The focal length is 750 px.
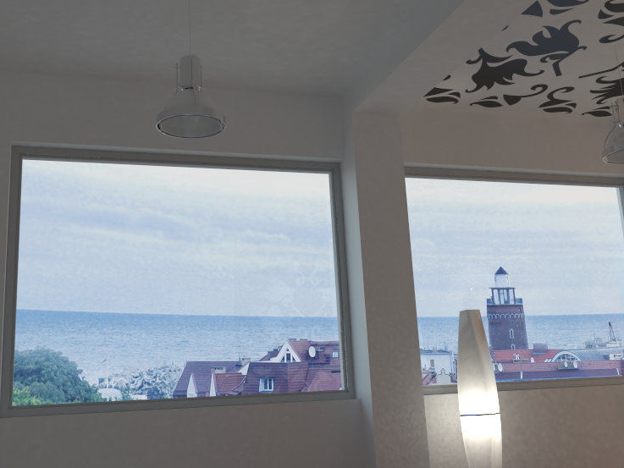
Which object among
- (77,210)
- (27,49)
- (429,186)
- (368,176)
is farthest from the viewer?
(429,186)

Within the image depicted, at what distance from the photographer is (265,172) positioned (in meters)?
5.68

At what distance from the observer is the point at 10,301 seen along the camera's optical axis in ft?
16.0

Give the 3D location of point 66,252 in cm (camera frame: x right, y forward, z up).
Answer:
(-167, 509, -13)

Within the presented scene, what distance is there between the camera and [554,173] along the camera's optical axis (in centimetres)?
648

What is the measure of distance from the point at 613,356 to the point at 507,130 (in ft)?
6.85

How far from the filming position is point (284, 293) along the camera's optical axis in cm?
552

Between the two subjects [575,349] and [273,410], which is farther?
[575,349]

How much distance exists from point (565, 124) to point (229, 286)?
331 cm

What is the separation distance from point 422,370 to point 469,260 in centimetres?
99

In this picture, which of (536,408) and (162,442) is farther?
(536,408)

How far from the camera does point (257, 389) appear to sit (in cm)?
530

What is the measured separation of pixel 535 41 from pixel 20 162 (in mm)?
3607

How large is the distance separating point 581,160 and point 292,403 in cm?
332

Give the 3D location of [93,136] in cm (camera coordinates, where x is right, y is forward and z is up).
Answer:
(-152, 519, 68)

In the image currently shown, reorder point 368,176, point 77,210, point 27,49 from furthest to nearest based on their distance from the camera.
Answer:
point 368,176, point 77,210, point 27,49

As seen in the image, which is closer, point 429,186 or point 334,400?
point 334,400

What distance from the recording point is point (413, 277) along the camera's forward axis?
5894 millimetres

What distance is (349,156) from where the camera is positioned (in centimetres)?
569

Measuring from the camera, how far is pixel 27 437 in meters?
4.65

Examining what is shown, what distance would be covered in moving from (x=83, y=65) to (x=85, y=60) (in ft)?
0.27

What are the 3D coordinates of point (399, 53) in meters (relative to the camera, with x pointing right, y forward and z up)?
(0.57, 4.89, 1.18)

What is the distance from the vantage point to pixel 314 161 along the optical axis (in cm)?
580
